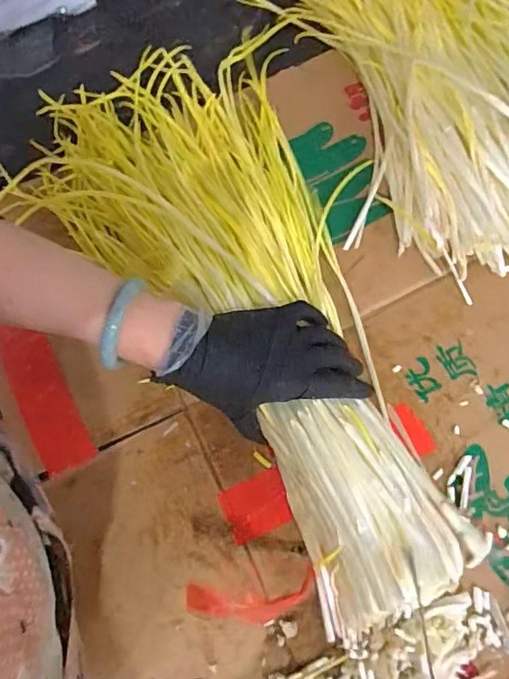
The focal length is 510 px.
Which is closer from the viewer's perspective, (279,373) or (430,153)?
(279,373)

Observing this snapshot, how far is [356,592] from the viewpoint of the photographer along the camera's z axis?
0.344 metres

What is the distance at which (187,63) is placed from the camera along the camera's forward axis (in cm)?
55.7

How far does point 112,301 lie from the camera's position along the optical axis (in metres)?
0.363

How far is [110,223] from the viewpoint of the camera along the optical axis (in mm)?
468

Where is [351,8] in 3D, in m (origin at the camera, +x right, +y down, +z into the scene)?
(0.107, -0.363, 0.547)

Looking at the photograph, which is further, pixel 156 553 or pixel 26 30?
pixel 26 30

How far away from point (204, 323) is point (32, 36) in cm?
46.4

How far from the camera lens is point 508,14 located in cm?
48.5

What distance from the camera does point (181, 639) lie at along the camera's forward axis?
0.404 meters

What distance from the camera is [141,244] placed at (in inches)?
18.00

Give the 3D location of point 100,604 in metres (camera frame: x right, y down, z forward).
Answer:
(-0.120, 0.206, 0.411)

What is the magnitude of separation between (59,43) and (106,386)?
41.9cm

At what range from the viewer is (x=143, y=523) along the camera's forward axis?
435 millimetres

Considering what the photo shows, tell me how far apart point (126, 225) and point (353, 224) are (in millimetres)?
214

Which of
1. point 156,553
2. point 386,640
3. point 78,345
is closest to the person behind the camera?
point 386,640

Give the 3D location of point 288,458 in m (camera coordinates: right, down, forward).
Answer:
(0.027, 0.089, 0.392)

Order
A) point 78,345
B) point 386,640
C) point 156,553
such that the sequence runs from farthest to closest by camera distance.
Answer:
point 78,345 > point 156,553 > point 386,640

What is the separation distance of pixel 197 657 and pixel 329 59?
1.885ft

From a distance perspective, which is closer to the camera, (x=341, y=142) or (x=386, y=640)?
(x=386, y=640)

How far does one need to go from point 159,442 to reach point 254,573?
0.434ft

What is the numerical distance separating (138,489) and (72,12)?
1.813 feet

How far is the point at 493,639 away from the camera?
386 millimetres
